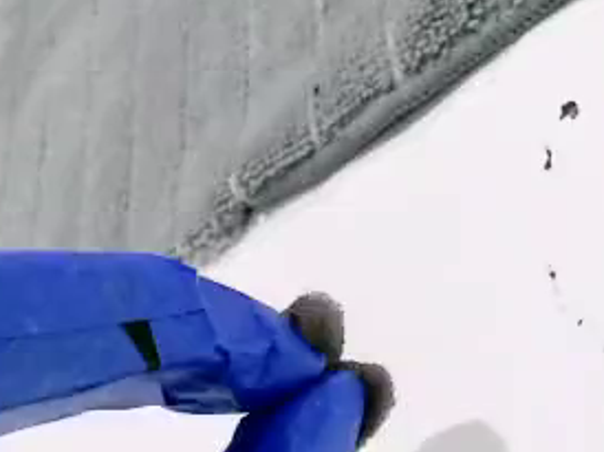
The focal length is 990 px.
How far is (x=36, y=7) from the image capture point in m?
0.41

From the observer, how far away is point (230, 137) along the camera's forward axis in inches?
9.79

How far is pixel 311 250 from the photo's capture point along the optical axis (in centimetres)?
21.3

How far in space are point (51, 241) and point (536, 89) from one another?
184mm

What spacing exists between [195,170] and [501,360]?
11.8 centimetres

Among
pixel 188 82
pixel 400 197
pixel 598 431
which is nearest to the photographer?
pixel 598 431

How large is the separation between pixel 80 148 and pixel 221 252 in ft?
0.34

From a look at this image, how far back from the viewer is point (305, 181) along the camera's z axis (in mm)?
223

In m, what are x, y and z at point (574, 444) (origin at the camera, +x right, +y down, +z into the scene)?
(0.041, 0.033, 0.146)

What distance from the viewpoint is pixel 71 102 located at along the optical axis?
0.35m

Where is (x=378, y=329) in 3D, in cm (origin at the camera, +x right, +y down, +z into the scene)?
(1.4, 2.0, 18.8)

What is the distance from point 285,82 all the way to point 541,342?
10.5 centimetres

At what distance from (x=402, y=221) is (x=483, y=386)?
43 mm

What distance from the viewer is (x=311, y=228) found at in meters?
0.22

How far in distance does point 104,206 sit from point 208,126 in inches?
2.05

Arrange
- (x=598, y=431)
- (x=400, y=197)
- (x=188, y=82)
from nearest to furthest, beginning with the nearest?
(x=598, y=431) < (x=400, y=197) < (x=188, y=82)

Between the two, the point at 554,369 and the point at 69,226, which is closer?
the point at 554,369

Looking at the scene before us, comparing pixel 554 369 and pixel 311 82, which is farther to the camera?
pixel 311 82

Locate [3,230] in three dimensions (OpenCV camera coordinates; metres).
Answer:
(-0.100, 0.002, 0.356)

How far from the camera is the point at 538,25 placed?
0.601ft

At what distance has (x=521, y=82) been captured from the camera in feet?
0.60

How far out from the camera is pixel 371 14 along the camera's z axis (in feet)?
0.72

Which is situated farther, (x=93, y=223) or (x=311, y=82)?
(x=93, y=223)
